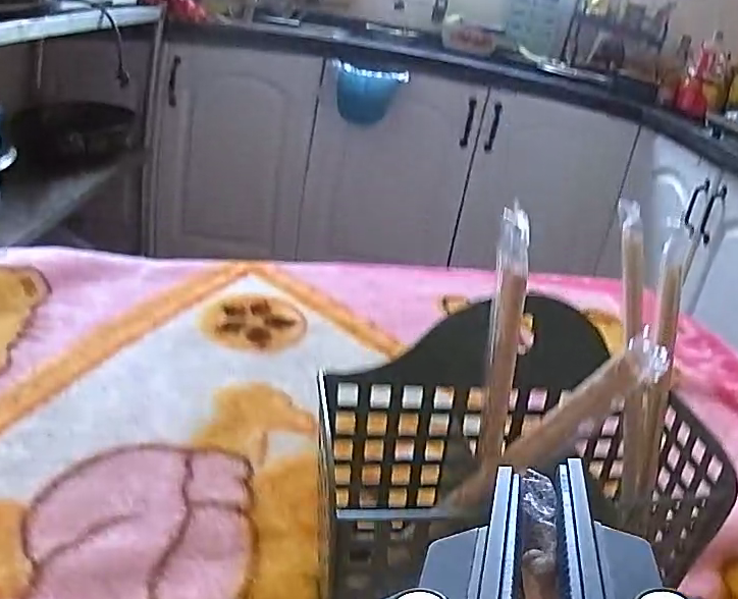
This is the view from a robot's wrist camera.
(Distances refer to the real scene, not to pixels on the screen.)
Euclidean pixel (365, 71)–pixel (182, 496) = 118.3 centimeters
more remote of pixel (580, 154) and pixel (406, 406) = pixel (580, 154)
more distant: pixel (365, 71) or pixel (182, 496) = pixel (365, 71)
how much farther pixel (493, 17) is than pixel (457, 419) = 160.5 centimeters
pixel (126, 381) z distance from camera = 43.1 centimeters
